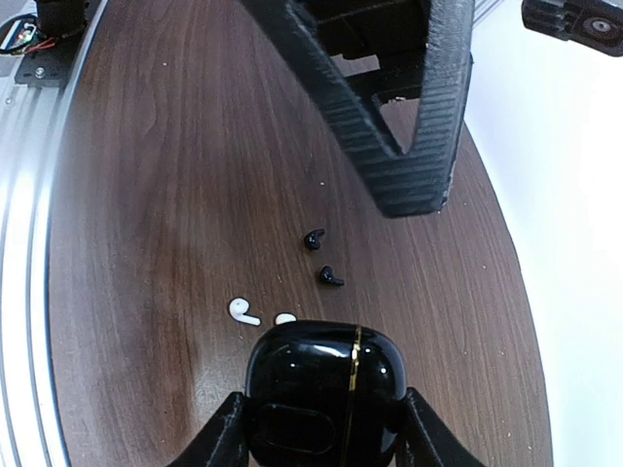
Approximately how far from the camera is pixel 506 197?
1.958ft

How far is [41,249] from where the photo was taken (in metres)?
0.21

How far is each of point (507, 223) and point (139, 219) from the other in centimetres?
63.7

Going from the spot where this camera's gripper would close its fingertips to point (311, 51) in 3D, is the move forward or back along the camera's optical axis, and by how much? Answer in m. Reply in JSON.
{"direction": "back", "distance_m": 0.017}

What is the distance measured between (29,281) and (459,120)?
1.006 feet

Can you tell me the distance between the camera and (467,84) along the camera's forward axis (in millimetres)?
68

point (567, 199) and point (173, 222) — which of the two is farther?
point (567, 199)

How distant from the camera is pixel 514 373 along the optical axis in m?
0.44

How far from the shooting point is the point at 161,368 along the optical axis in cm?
23.3

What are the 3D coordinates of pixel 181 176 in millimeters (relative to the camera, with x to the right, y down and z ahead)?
(-131, -54, 302)

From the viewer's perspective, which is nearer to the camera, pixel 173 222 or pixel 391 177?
pixel 391 177

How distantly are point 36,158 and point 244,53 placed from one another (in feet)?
0.99

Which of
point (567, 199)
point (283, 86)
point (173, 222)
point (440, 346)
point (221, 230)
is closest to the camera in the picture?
point (173, 222)

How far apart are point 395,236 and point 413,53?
293mm

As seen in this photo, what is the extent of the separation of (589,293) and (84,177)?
74.7 cm

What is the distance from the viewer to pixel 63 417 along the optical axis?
0.18 metres

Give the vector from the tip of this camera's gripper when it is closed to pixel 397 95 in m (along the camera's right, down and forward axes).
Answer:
(0.039, -0.122, 0.058)

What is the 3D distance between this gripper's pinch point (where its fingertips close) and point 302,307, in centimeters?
22.3

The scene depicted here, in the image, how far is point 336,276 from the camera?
0.35m

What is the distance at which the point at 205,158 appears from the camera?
0.32 meters

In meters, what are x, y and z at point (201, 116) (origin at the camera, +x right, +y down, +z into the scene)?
(-0.127, -0.128, 0.337)

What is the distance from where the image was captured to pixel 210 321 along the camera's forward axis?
26.8 centimetres

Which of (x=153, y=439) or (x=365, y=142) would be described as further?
(x=153, y=439)

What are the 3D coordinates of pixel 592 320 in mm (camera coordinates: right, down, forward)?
(496, 160, 433)

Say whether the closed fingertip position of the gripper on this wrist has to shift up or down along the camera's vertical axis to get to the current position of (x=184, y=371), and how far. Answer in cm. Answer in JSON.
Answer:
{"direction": "down", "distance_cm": 6.1}

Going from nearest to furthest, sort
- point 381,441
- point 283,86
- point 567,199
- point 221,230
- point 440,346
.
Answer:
point 381,441, point 221,230, point 440,346, point 283,86, point 567,199

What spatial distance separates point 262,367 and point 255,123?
0.34 m
